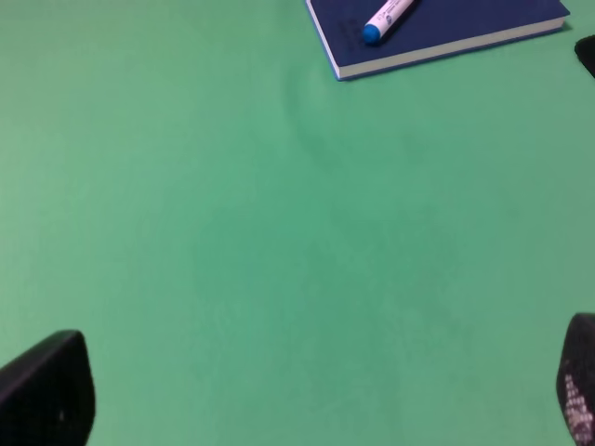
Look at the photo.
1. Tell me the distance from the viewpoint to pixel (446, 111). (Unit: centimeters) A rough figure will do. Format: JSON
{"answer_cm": 46}
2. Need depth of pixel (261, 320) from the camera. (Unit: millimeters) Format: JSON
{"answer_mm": 373}
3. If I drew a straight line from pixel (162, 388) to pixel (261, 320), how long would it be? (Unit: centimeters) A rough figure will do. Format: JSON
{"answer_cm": 7}
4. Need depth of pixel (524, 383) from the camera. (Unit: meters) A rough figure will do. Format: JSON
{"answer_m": 0.35}
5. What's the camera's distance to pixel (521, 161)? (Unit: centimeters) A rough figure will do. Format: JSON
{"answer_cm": 44}
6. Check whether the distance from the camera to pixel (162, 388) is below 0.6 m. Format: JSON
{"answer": true}
